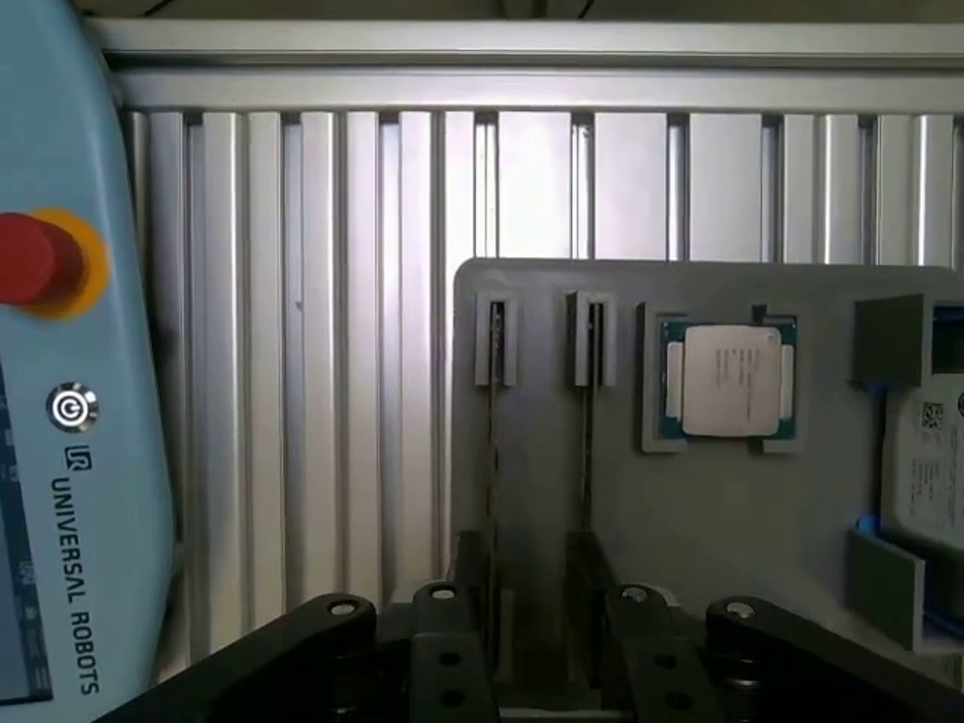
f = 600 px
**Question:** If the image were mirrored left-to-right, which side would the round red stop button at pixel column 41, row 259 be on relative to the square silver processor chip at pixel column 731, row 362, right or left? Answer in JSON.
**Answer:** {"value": "right"}

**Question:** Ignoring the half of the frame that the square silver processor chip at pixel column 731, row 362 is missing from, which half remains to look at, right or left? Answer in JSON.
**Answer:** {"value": "right"}

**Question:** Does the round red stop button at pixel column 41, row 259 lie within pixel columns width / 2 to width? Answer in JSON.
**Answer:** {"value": "no"}

